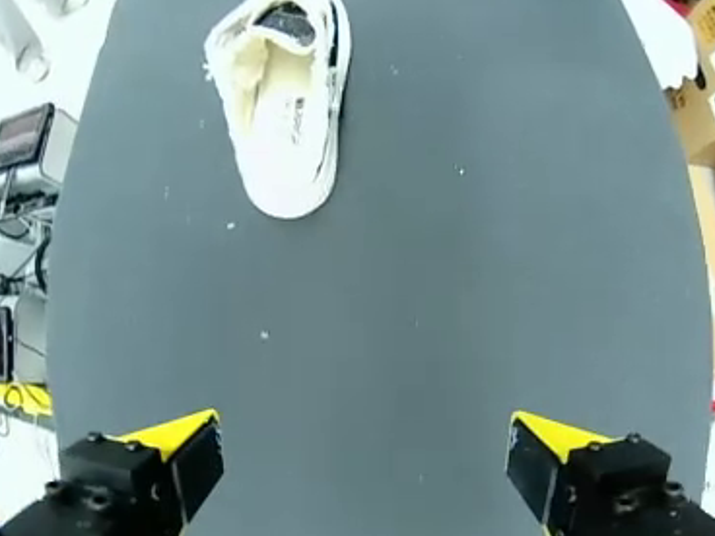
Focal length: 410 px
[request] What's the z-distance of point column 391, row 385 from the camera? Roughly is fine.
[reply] about 32 centimeters
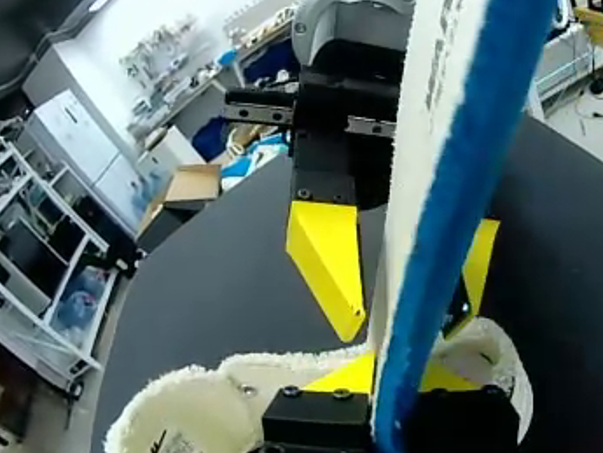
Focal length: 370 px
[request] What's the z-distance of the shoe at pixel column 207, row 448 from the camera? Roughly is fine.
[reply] about 15 centimeters
